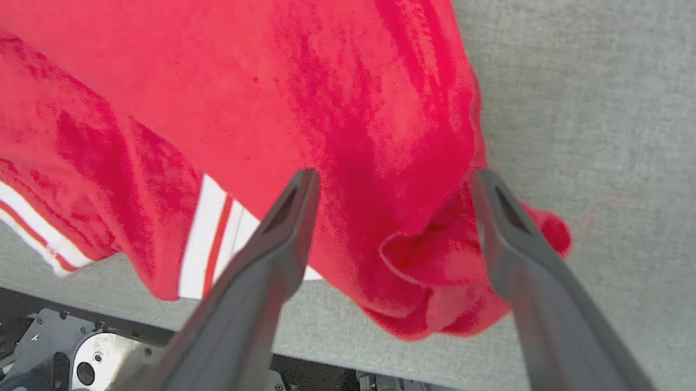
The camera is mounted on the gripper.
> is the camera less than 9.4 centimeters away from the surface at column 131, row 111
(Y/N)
N.
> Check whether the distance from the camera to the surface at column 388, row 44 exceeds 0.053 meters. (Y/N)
Y.
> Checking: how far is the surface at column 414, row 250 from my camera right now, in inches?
Roughly 5.4 inches.
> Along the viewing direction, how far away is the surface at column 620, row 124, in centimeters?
Its depth is about 13.5 centimeters.
